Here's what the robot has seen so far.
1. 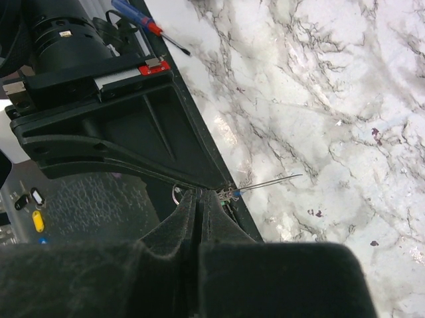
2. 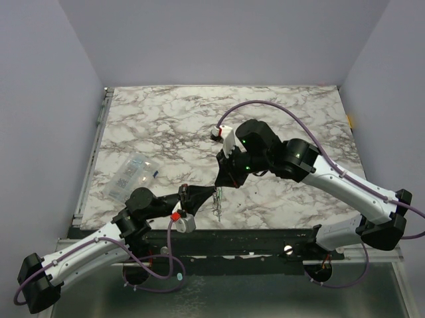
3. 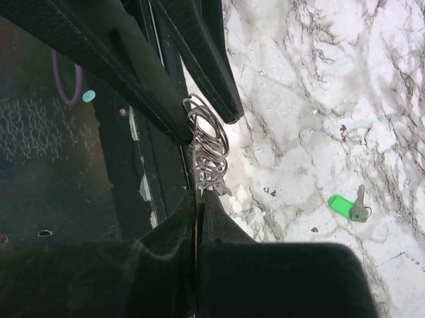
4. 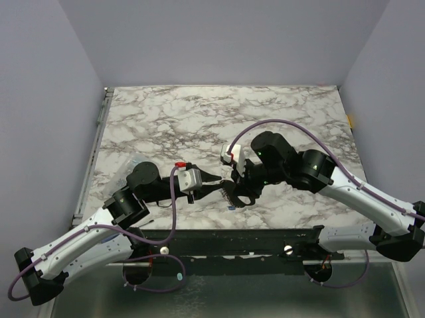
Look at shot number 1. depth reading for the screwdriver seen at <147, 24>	449 mm.
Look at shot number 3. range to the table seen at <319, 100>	374 mm.
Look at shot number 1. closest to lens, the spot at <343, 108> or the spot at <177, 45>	The spot at <343, 108>.
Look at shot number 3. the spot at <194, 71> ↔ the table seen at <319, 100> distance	332 mm.
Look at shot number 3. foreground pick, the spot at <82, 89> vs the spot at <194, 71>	The spot at <194, 71>.
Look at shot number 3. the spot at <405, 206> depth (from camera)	360 mm.
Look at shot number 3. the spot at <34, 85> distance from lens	434 mm.
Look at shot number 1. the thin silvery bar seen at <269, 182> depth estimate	399 mm.
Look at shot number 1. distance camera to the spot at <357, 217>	358 mm.
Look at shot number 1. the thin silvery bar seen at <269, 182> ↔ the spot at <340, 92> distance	163 mm.
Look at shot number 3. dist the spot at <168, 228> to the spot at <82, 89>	414 mm.
